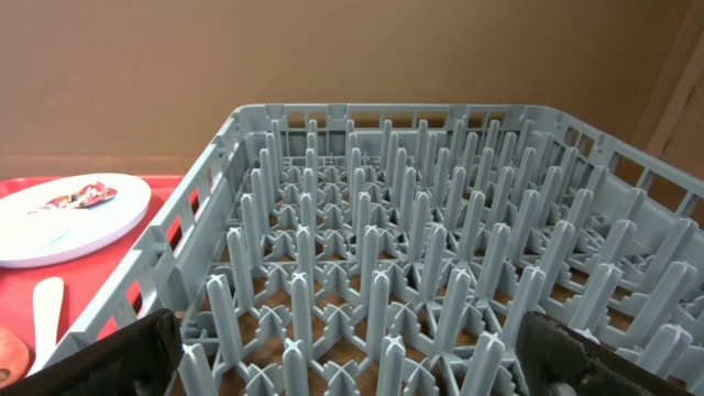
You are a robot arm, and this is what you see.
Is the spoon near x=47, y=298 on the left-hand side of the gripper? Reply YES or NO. YES
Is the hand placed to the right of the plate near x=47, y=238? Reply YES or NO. YES
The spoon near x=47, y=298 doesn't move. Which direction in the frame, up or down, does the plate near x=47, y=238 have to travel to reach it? down
